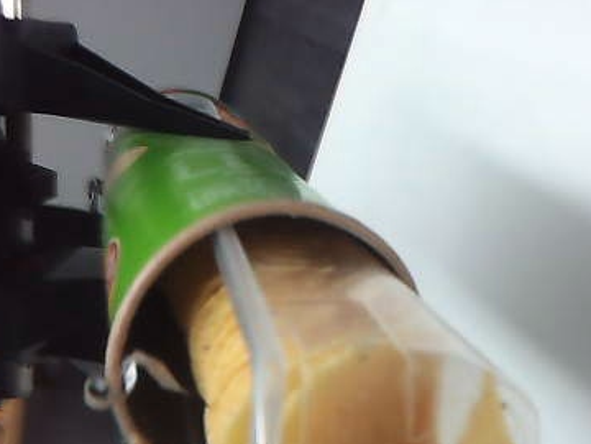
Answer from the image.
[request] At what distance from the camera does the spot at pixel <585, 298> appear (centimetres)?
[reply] 29.1 centimetres
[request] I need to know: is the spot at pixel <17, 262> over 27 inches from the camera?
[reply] No
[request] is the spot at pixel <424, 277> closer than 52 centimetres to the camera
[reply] Yes
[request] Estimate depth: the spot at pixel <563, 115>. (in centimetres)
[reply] 33.1 centimetres
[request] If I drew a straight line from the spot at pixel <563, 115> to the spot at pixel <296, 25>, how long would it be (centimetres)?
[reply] 246.3 centimetres
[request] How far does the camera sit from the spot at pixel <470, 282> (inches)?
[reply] 14.4 inches
